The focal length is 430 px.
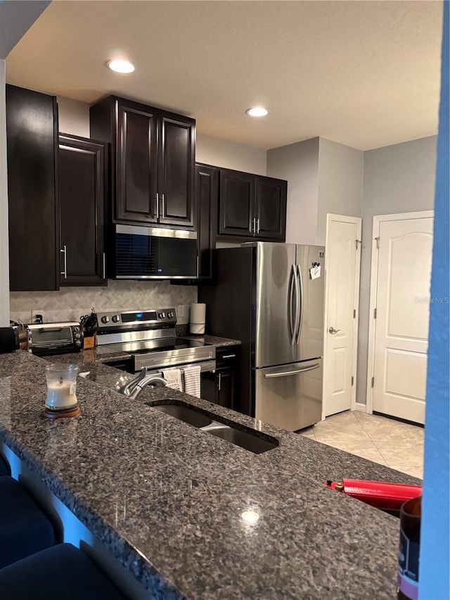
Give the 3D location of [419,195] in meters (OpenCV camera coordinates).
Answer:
(1.85, -1.00, 4.15)

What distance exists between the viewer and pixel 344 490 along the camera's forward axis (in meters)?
0.90

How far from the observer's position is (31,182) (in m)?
2.70

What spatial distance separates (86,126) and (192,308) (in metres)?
1.72

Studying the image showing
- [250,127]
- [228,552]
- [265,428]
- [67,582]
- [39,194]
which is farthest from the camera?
[250,127]

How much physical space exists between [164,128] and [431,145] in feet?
8.03

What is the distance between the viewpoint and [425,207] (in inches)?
162

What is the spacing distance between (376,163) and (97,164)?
9.46ft

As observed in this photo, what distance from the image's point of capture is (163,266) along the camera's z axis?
135 inches

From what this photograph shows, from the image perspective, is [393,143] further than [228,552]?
Yes

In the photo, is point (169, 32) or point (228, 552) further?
point (169, 32)

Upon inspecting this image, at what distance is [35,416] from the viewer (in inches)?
46.5

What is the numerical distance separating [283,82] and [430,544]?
118 inches

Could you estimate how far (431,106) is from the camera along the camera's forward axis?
336 cm

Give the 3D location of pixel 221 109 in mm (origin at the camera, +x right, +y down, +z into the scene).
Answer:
(-30, -1490, 3402)

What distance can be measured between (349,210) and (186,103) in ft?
6.79

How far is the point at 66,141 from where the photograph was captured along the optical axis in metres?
2.92

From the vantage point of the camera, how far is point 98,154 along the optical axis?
10.1 feet

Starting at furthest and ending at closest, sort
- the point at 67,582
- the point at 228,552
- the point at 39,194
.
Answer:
the point at 39,194, the point at 67,582, the point at 228,552

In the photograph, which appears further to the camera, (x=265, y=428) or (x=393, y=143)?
(x=393, y=143)

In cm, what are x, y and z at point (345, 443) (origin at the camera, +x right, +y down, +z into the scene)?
(105, 125, 379)

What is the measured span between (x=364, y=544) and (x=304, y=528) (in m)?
0.09

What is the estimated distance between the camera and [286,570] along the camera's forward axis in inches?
23.0
